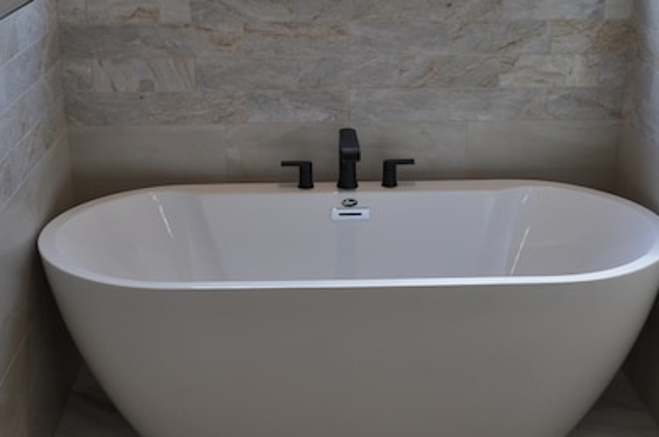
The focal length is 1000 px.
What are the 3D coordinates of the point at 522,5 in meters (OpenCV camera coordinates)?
(0.58, -0.63, 3.02)

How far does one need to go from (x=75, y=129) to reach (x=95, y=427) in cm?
91

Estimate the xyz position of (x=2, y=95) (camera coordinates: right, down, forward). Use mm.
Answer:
(-791, -297, 2434)

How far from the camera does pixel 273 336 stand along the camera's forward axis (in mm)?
2340

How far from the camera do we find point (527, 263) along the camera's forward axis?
3014 mm

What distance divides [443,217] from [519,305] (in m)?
0.77

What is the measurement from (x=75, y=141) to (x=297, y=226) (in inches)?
29.0

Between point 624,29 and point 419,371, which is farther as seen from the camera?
point 624,29

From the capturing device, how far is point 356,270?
10.1 feet

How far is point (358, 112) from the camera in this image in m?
3.11

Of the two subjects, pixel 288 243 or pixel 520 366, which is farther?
pixel 288 243

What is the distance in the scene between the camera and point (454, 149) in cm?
316

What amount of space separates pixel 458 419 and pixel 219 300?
2.27 feet

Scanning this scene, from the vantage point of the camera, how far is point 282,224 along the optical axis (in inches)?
120

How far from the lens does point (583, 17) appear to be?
120 inches

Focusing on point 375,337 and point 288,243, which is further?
point 288,243

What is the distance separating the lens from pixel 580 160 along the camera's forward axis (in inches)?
125

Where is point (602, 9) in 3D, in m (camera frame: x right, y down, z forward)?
(0.82, -0.63, 3.03)

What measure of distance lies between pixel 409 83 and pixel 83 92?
99cm

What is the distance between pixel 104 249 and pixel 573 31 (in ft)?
5.04

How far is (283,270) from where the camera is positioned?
122 inches
